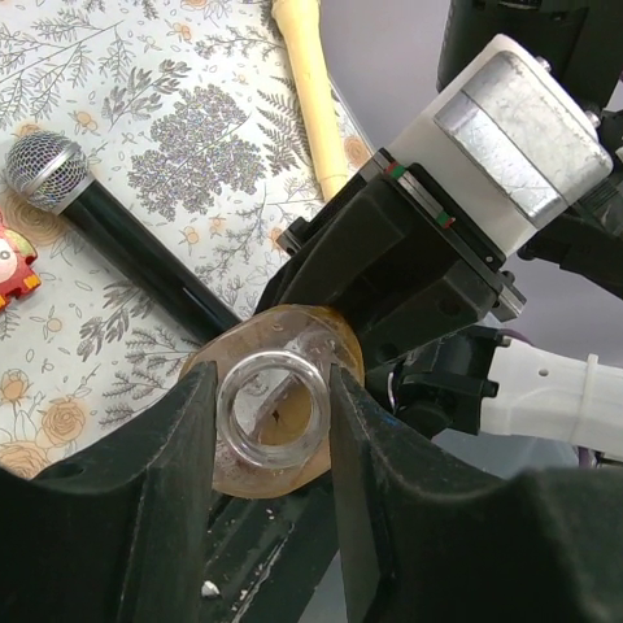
> Which way, leftward or rightward in the camera's view, must the black microphone be slid to knock into the bottle near (277, 357)?
Rightward
> In a top-to-bottom list of what's in the photo, would the black microphone be placed ahead of the bottle near (277, 357)?
Yes
> If something is placed just left of the bottle near (277, 357) in the picture, is it on the side of the bottle near (277, 357) that faces the black microphone?
Yes
> If an editor dragged the two together until they overlapped, respecting occlusion by depth, which of the black microphone or the bottle near (277, 357) would get covered?
The black microphone
> Would an on-camera flash light the bottle near (277, 357) more strongly than the black microphone?
Yes
